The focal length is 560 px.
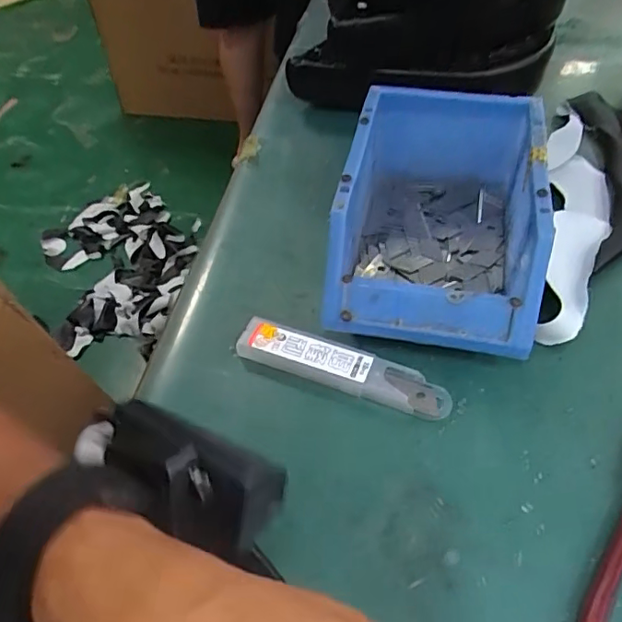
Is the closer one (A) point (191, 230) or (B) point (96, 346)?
(B) point (96, 346)

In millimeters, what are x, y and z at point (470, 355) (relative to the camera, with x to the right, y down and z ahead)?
(95, 26, 332)

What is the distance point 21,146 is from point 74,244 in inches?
21.53

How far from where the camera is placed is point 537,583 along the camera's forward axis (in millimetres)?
254

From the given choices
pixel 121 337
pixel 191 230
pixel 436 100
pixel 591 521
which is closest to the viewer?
pixel 591 521

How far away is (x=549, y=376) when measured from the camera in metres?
0.325

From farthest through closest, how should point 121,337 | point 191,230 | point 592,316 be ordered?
1. point 191,230
2. point 121,337
3. point 592,316

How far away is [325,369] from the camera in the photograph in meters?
0.324

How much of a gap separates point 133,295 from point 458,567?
3.857ft

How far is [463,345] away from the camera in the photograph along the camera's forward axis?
31.4 centimetres

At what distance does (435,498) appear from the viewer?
282mm

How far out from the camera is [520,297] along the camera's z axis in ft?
0.998

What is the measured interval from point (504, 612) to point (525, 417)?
0.102m

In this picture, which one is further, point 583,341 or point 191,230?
point 191,230

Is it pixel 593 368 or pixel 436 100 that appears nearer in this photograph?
pixel 593 368

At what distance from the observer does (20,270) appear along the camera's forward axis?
4.757 feet

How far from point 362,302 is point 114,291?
113.0cm

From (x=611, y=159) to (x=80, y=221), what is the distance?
1345 mm

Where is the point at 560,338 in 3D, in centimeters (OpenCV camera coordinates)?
(14.9, 1.7, 33.5)

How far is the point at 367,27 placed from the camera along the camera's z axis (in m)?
0.454

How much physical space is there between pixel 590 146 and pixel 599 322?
8.09 inches

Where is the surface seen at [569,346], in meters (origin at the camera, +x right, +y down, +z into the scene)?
(0.155, 0.022, 0.335)

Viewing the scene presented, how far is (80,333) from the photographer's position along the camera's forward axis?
126.9 cm
